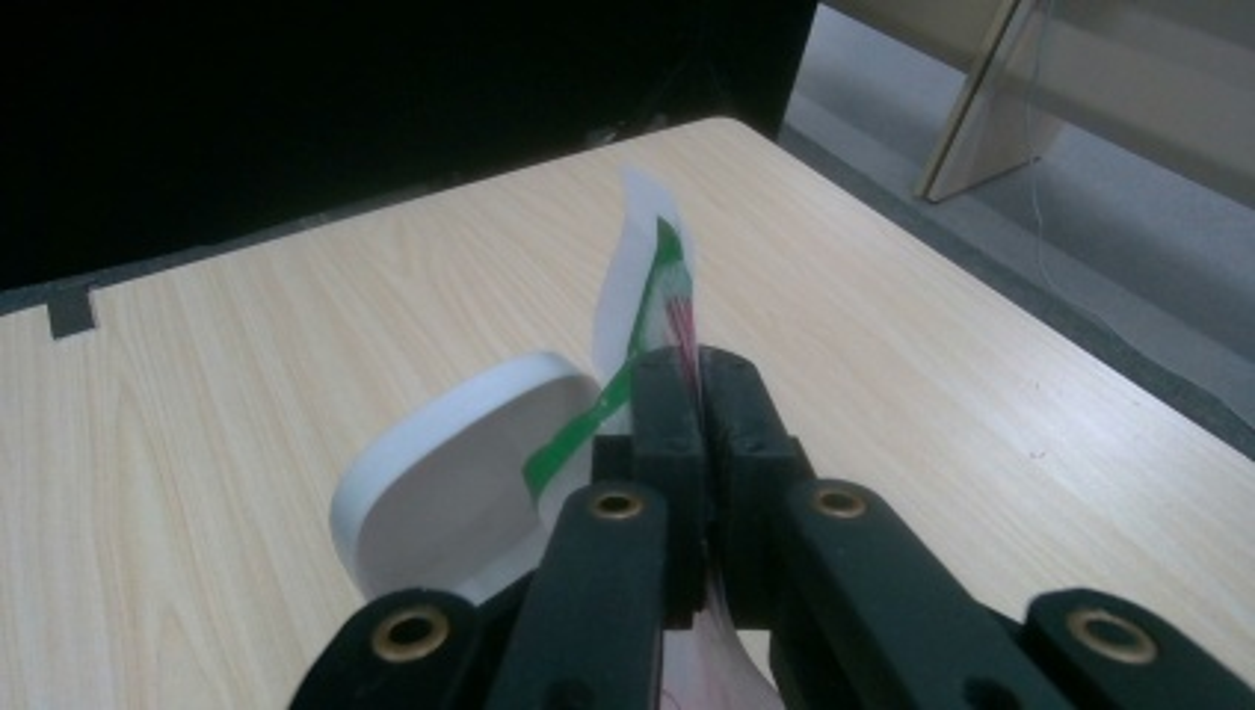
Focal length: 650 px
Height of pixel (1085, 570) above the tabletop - 0.0 cm
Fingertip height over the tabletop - 20.7 cm
